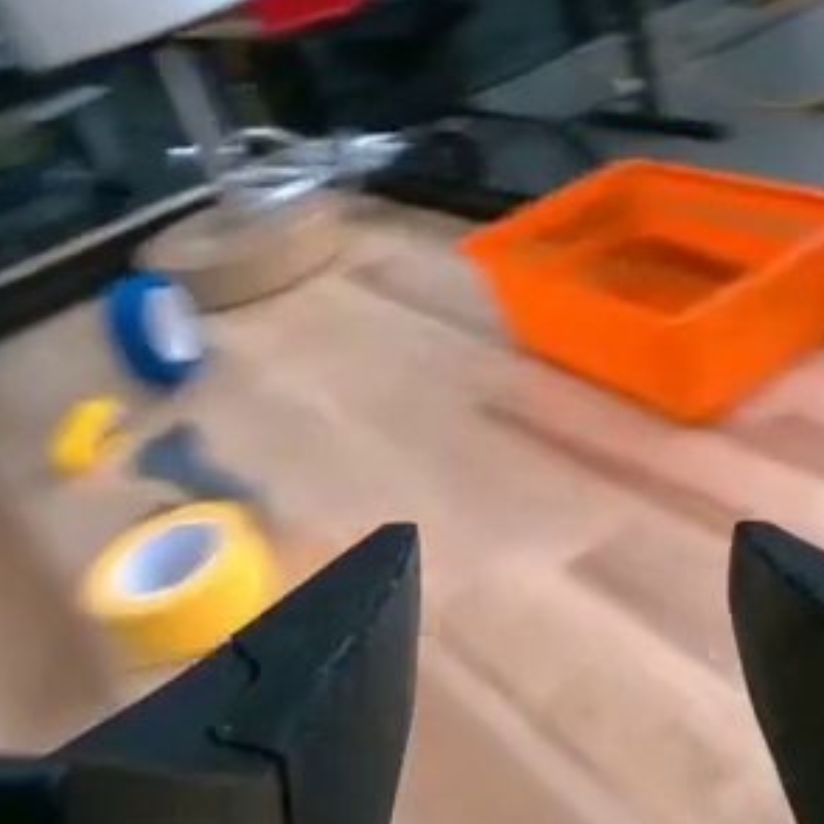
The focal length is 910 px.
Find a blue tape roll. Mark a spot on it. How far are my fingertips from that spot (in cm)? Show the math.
Where the fingertips would meet: pixel (594, 558), depth ~ 10.9 cm
Blue tape roll: pixel (158, 340), depth ~ 49.3 cm
Forward = object depth - fingertip depth = 49.3 - 10.9 = 38.4 cm
Right of the fingertips ~ -19.9 cm
Down from the fingertips ~ -5.3 cm
Total distance = sqrt(forward**2 + right**2 + down**2) = sqrt(38.4**2 + (-19.9)**2 + (-5.3)**2) = 43.6 cm
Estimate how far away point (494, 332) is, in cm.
47.3
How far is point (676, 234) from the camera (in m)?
0.455
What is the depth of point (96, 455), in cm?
46.3
